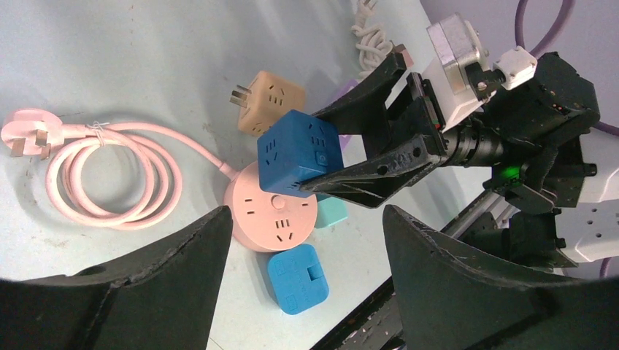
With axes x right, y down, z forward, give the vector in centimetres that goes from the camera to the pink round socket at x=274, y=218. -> (-3.9, 4.5, 33.0)
